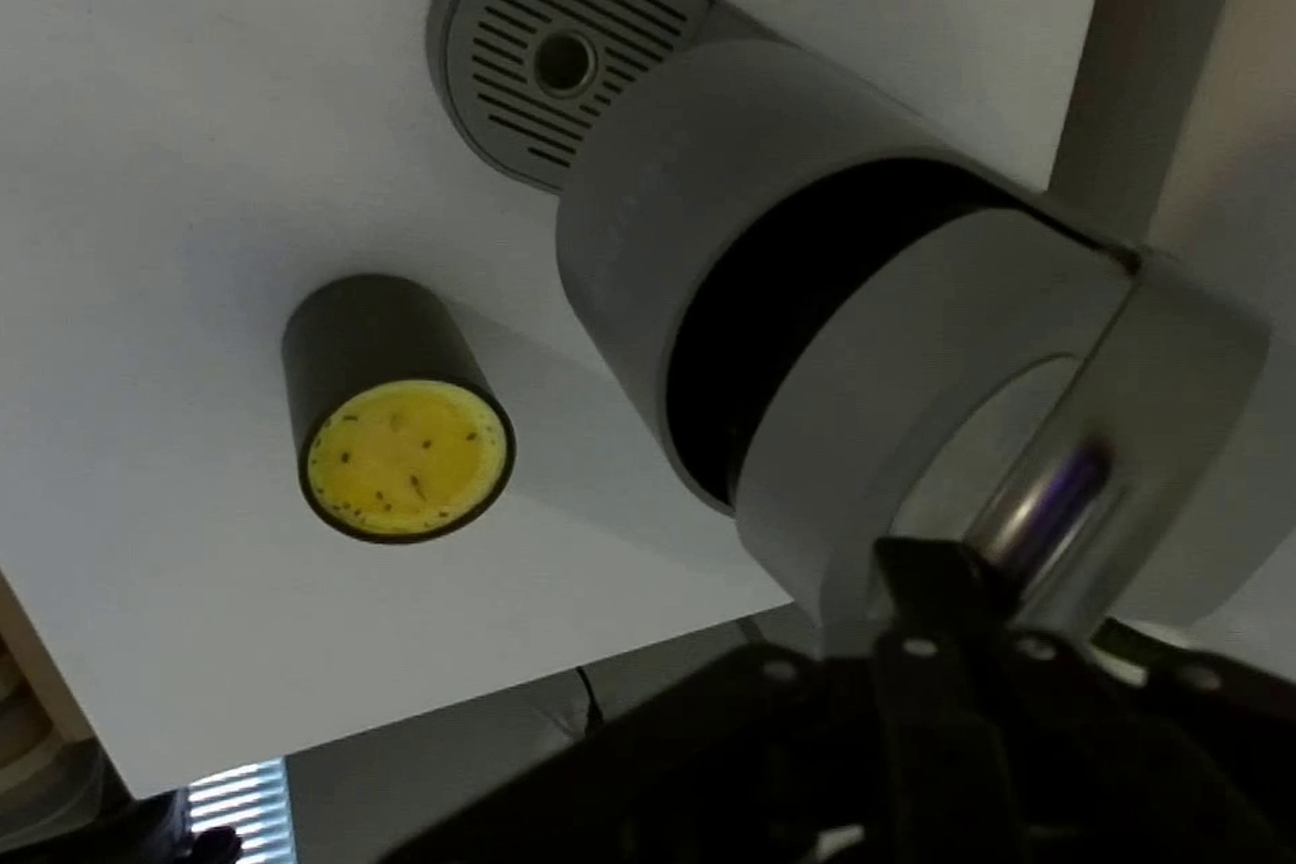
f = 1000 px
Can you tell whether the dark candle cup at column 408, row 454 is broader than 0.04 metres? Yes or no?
yes
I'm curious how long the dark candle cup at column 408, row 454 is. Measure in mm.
Around 131 millimetres long.
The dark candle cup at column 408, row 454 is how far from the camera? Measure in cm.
It's 44.1 centimetres away.
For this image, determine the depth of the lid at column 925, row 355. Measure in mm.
210 millimetres from the camera.
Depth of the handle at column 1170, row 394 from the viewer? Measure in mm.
191 millimetres, roughly.
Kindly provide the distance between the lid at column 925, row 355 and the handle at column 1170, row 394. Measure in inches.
Somewhere around 1.9 inches.
